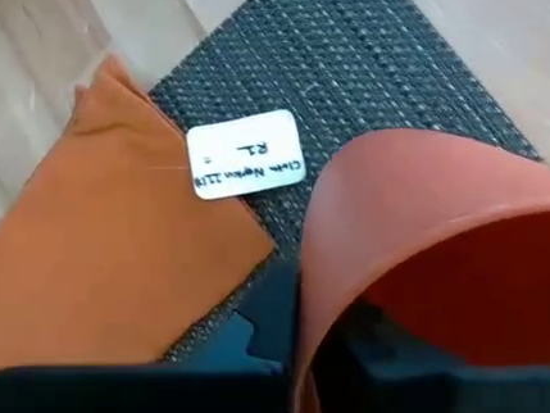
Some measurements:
In this image, which is closer: the spot at pixel (539,50) or the spot at pixel (101,254)?
spot at pixel (539,50)

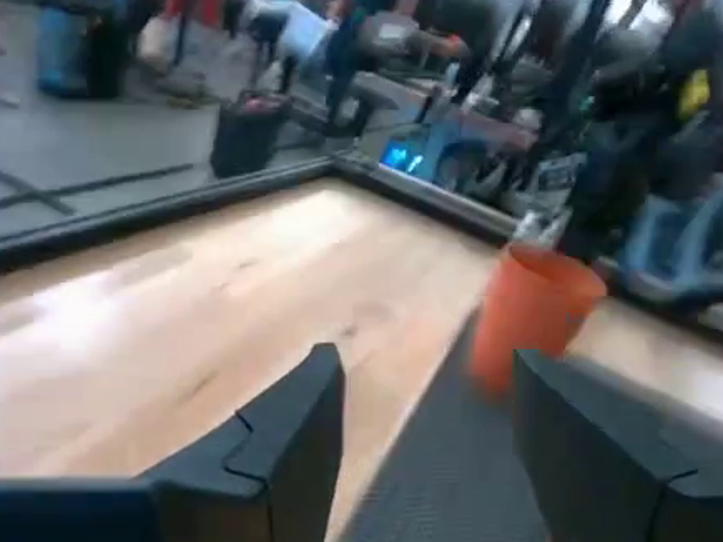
In this image, which is closer: the spot at pixel (39,359) or the spot at pixel (474,240)?
spot at pixel (39,359)

